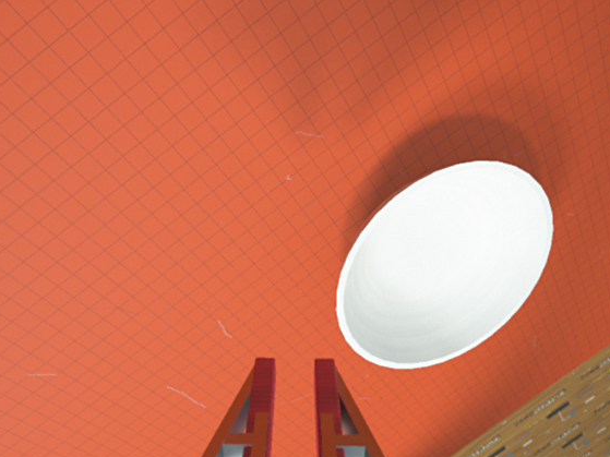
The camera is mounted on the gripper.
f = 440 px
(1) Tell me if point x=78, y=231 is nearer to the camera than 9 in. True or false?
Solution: True.
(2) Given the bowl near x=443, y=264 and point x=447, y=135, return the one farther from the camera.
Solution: The bowl near x=443, y=264.
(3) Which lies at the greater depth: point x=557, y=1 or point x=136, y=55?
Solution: Point x=557, y=1.
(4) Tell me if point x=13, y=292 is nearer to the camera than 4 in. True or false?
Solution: False.
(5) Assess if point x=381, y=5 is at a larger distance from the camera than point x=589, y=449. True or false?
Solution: False.
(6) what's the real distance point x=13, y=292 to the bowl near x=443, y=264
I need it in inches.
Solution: 8.1 in.
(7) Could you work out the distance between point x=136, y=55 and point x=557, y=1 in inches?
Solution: 7.0 in.
